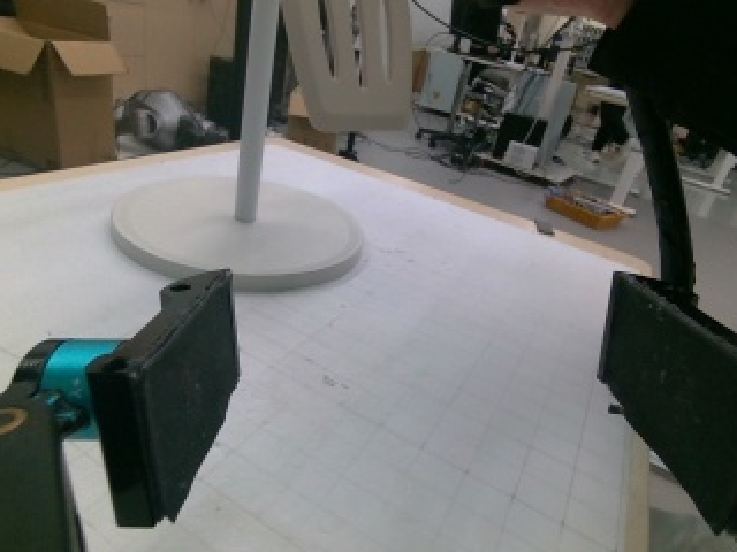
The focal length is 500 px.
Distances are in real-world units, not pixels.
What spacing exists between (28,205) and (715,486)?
18.58 inches

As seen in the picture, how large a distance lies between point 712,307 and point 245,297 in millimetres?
2568

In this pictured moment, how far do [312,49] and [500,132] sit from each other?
3534 millimetres

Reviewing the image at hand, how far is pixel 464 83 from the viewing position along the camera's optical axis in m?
3.851

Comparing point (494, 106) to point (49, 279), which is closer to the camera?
point (49, 279)

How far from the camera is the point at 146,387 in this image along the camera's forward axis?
0.065 m

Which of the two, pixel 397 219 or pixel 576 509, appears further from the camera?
pixel 397 219

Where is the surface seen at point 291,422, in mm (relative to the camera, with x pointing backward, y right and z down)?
(-251, -39, 73)

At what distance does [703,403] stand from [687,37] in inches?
10.25

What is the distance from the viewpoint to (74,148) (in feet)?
6.588

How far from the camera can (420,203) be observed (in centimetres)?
59.5

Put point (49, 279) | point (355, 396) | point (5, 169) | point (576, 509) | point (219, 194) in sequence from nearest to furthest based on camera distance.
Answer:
point (576, 509)
point (355, 396)
point (49, 279)
point (219, 194)
point (5, 169)

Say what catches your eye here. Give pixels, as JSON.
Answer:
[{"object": "blade", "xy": [351, 56]}]

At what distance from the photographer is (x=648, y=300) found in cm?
8.8

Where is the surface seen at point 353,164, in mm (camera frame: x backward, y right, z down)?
(-690, -21, -154)

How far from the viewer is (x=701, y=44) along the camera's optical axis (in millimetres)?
255

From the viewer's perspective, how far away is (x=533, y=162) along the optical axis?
3.447 meters

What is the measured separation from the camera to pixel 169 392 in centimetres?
7.1
